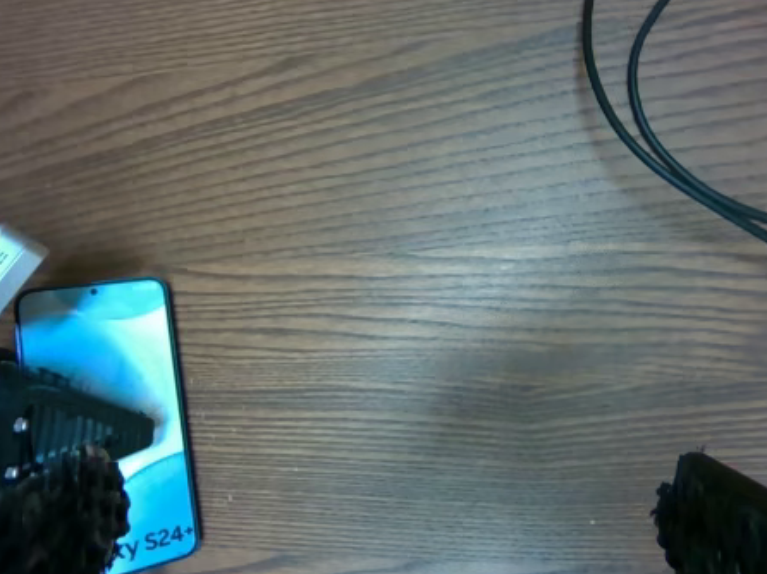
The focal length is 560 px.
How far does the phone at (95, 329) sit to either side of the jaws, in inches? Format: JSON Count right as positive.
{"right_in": -6.7}

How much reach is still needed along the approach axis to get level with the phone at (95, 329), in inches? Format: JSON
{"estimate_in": 7.6}

